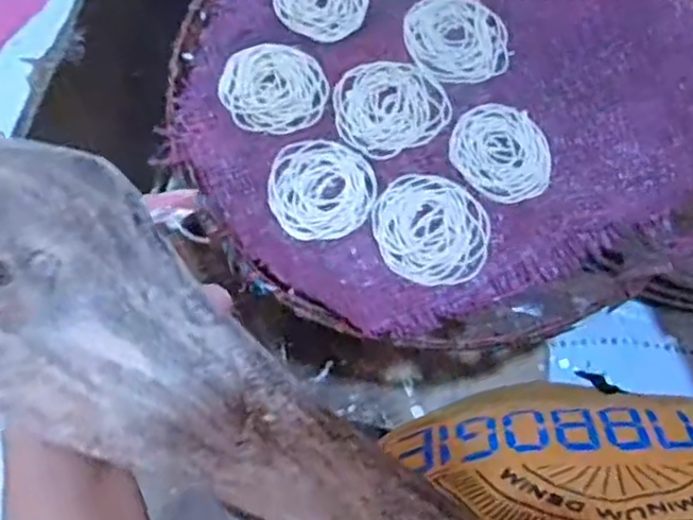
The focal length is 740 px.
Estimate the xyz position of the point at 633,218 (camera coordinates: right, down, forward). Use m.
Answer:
(0.189, -0.028, 0.471)

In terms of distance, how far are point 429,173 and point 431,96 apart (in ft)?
0.20

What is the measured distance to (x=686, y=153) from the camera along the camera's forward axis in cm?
47.7

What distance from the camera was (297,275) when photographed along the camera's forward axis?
0.48m

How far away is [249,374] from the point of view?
0.20 metres

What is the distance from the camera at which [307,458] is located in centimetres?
19.5

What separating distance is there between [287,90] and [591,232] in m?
0.23

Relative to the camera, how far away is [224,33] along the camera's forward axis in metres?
0.54

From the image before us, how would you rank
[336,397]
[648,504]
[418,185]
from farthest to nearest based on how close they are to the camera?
[336,397] → [418,185] → [648,504]

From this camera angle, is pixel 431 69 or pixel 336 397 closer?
pixel 431 69

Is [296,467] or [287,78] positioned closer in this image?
[296,467]

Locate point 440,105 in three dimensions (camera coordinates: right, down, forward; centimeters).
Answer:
(6.7, -10.8, 51.2)

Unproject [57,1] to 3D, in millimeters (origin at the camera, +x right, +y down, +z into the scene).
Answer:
(-198, -180, 534)

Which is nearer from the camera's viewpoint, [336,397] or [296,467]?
[296,467]

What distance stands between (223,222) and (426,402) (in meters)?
0.26

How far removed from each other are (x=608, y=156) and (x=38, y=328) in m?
0.40

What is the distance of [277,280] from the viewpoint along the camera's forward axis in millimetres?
482

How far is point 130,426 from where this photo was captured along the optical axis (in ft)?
0.63

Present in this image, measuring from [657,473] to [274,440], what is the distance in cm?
20.8

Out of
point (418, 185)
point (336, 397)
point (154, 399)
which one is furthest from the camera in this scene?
point (336, 397)

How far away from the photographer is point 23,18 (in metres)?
0.53

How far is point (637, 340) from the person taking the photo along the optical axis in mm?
650
